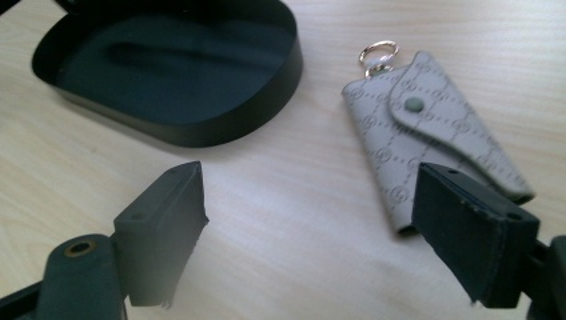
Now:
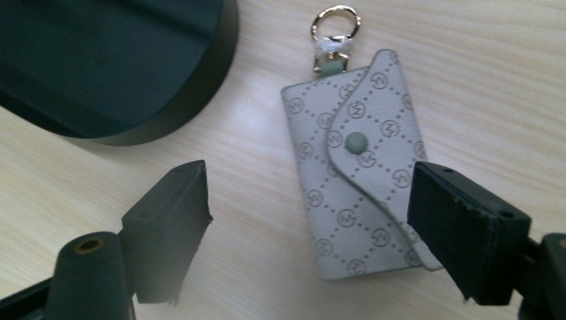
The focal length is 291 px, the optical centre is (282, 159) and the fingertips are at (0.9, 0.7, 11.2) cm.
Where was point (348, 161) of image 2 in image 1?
[410, 116]
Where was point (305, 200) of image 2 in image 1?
[373, 163]
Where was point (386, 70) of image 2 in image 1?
[427, 61]
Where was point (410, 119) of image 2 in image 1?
[455, 89]
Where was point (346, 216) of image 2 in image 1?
[416, 163]
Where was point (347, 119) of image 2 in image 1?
[402, 91]
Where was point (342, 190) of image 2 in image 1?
[408, 143]
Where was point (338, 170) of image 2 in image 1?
[402, 124]
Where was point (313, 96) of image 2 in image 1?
[370, 86]
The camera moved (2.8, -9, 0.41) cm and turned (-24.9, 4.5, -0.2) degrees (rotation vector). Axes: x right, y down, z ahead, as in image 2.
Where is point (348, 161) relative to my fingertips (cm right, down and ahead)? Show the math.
Same point in image 1: (410, 116)
Lens distortion: small
Without the rotation = (410, 116) rotated by (24.9, -4.5, 0.2) degrees = (404, -27)
Parallax in y = -27 - 161 = -188 px
Pixels from centre = -27 - 159 = -186 px
Depth = (focal length × move down - pixels from centre × move ahead) / parallax = (291 × (-9) - (-186) × 0.41) / (-188) = (-2619 - (-76.26)) / (-188) = -2542.74 / (-188) = 13.5 cm
Right of the camera = (x - centre x) × depth / focal length = (348 - 282) × 13.5 / 291 = 3.1 cm
Down from the camera = (y - centre y) × depth / focal length = (161 - 159) × 13.5 / 291 = 0.1 cm
From the fingertips = (right, down, depth) - fingertips = (3.1, 0.1, 13.5) - (0.9, 0.7, 11.2) = (2.2, -0.6, 2.3) cm
Between the fingers? no
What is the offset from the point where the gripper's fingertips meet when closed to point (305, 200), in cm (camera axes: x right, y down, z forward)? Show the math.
Same point in image 1: (373, 163)
Lens distortion: small
Without the rotation = (373, 163) rotated by (24.9, -4.5, 0.2) degrees = (356, 30)
Parallax in y = 30 - 200 = -170 px
Pixels from centre = 30 - 159 = -129 px
Depth = (focal length × move down - pixels from centre × move ahead) / parallax = (291 × (-9) - (-129) × 0.41) / (-170) = (-2619 - (-52.89)) / (-170) = -2566.11 / (-170) = 15.1 cm
Right of the camera = (x - centre x) × depth / focal length = (305 - 282) × 15.1 / 291 = 1.2 cm
Down from the camera = (y - centre y) × depth / focal length = (200 - 159) × 15.1 / 291 = 2.1 cm
From the fingertips = (right, down, depth) - fingertips = (1.2, 2.1, 15.1) - (0.9, 0.7, 11.2) = (0.3, 1.4, 3.9) cm
Between the fingers? no
